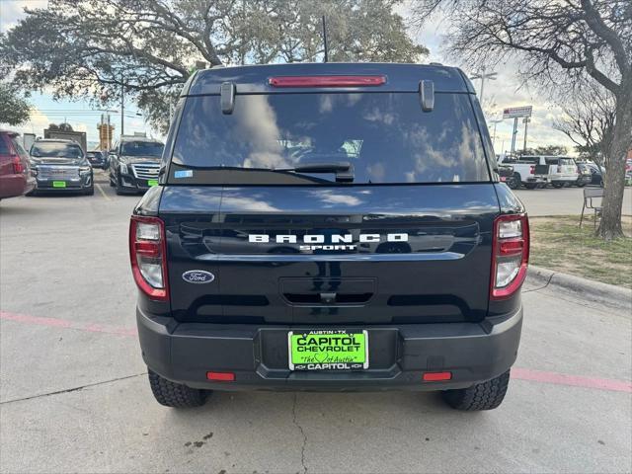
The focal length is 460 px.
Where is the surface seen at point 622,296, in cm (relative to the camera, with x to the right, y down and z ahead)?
(339, 66, 506)

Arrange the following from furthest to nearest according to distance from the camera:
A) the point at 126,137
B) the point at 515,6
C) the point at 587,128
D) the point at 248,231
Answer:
1. the point at 126,137
2. the point at 587,128
3. the point at 515,6
4. the point at 248,231

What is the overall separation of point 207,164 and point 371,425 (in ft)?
5.94

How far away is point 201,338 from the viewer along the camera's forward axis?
2178mm

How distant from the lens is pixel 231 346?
7.08 ft

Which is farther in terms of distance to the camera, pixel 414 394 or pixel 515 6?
pixel 515 6

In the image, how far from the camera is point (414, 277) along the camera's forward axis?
218 cm

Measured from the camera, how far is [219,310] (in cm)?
224

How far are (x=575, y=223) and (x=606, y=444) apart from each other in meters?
9.53

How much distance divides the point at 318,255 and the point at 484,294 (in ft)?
2.76

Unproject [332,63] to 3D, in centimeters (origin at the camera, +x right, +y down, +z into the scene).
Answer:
(9, -95, 249)

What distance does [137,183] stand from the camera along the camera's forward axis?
15.4 meters

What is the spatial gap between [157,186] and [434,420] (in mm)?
2145

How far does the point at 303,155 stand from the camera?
231cm

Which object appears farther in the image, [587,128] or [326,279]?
[587,128]

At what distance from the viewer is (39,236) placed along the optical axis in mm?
8578

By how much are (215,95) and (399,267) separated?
4.34ft

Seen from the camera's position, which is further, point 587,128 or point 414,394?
point 587,128

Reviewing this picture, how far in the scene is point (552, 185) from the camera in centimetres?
2725

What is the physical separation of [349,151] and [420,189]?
405 millimetres

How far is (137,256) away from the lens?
229cm

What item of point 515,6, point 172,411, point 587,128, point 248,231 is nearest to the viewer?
point 248,231

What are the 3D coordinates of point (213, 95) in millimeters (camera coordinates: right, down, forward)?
(-546, -756, 2441)
